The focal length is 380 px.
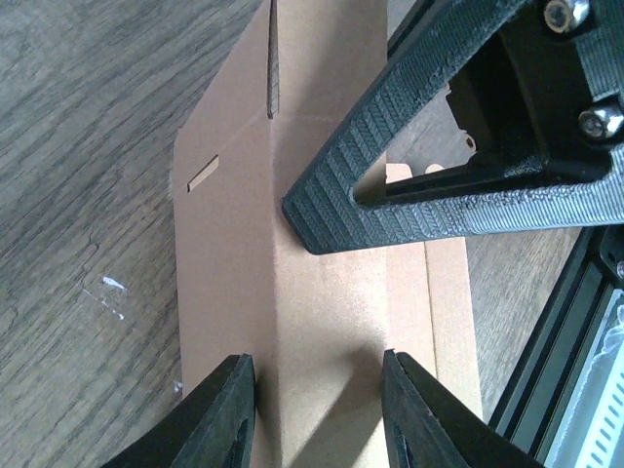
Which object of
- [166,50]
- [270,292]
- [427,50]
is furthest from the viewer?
[166,50]

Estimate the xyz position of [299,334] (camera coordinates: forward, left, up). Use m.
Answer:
(0.088, 0.004, -0.023)

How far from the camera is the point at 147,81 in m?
0.210

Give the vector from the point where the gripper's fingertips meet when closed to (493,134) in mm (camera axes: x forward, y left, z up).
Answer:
(8, -48, 63)

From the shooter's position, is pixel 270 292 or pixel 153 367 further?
pixel 153 367

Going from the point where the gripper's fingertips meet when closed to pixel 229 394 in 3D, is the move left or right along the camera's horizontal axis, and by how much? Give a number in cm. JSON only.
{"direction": "left", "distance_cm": 1.8}

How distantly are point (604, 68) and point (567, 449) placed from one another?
0.346 metres

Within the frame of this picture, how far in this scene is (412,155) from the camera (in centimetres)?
27.7

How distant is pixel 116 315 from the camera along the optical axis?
0.633 feet

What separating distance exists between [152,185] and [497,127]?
17.2 centimetres

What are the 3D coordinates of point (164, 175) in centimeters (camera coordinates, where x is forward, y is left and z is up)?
(20.9, 8.3, 3.4)

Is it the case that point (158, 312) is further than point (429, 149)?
No

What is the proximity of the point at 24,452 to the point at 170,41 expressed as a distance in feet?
0.725

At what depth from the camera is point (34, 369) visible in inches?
6.99

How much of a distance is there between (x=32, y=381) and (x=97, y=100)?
14.2 centimetres

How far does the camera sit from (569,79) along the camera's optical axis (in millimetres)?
71

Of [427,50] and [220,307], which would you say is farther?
[220,307]

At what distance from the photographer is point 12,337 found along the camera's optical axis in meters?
0.175

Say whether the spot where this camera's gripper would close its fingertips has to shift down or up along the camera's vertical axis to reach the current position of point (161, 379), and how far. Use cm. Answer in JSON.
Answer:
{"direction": "down", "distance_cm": 4.0}

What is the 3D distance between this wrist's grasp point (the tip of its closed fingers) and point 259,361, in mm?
15

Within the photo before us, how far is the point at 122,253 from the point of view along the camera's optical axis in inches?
7.75

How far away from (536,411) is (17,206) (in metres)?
0.371

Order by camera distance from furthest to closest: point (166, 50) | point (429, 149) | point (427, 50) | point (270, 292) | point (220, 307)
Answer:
point (429, 149), point (166, 50), point (220, 307), point (270, 292), point (427, 50)

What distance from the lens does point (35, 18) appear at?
192 mm

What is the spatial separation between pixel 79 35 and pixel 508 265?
12.76 inches

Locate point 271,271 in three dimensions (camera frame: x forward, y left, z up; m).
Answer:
(0.088, 0.010, -0.008)

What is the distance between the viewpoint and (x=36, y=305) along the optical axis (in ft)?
0.591
